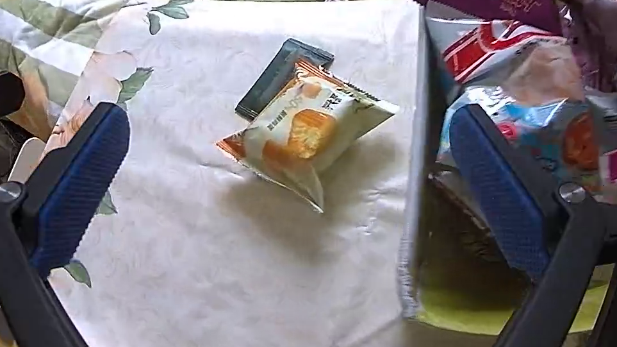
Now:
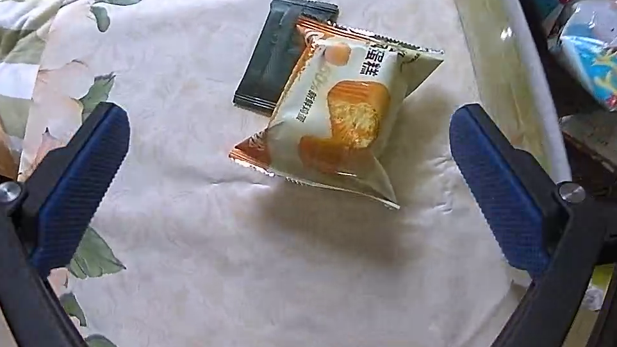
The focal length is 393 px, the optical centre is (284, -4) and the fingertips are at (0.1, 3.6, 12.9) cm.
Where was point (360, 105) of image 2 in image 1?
[313, 129]
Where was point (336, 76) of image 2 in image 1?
[304, 105]
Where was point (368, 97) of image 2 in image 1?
[321, 125]
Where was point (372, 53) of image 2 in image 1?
[335, 94]
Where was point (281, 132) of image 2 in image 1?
[254, 134]
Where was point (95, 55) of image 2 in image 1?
[142, 51]
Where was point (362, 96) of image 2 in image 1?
[317, 123]
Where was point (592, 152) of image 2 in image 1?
[464, 207]
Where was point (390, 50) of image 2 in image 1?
[350, 96]
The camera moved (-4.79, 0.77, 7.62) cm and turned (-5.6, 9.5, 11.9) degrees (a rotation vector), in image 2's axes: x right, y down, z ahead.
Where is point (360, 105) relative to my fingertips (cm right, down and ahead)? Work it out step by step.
In image 1: (313, 129)
Lens distortion: small
With the camera's turn undone = (313, 129) rotated by (5.6, -9.5, -11.9) degrees = (270, 85)
Shift in x = 270 - 360 = -90 px
Pixels from centre = 270 - 284 = -14 px
Depth = (focal length × move right - pixels from centre × move ahead) / shift = (393 × (-4.79) - (-14) × 7.62) / (-90) = (-1882.47 - (-106.68)) / (-90) = -1775.79 / (-90) = 19.7 cm
Right of the camera ≈ 4.0 cm
Down from the camera ≈ 5.7 cm
From the fingertips = (right, down, depth) - fingertips = (4.0, 5.7, 19.7) - (0.1, 3.6, 12.9) = (3.9, 2.1, 6.8) cm
Between the fingers? no
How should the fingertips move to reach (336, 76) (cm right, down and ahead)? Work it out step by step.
In image 1: (304, 105)
Lens distortion: small
With the camera's turn undone = (304, 105) rotated by (5.6, -9.5, -11.9) degrees = (257, 65)
Shift in x = 257 - 336 = -79 px
Pixels from centre = 257 - 284 = -27 px
Depth = (focal length × move right - pixels from centre × move ahead) / shift = (393 × (-4.79) - (-27) × 7.62) / (-79) = (-1882.47 - (-205.74)) / (-79) = -1676.73 / (-79) = 21.2 cm
Right of the camera ≈ 2.9 cm
Down from the camera ≈ 4.4 cm
From the fingertips = (right, down, depth) - fingertips = (2.9, 4.4, 21.2) - (0.1, 3.6, 12.9) = (2.8, 0.8, 8.3) cm
Between the fingers? no
